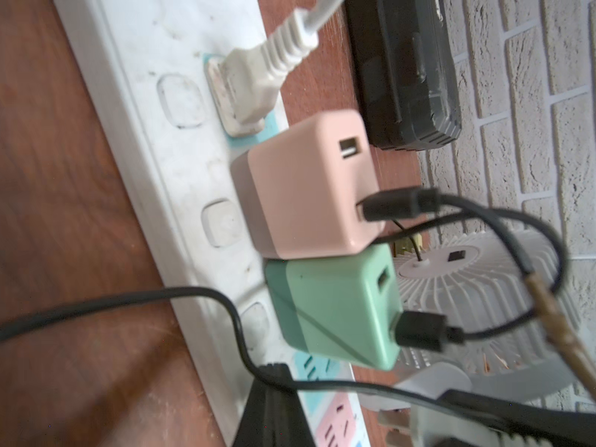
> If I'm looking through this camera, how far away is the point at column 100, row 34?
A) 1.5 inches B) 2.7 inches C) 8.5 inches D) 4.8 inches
B)
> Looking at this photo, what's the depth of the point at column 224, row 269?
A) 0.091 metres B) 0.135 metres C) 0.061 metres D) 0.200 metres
A)
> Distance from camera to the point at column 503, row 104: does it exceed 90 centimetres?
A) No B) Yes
A)
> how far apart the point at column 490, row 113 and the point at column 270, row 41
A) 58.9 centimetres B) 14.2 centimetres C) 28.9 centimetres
A)
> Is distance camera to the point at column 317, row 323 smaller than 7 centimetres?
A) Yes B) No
B)
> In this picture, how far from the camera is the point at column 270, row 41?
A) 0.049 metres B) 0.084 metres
B)
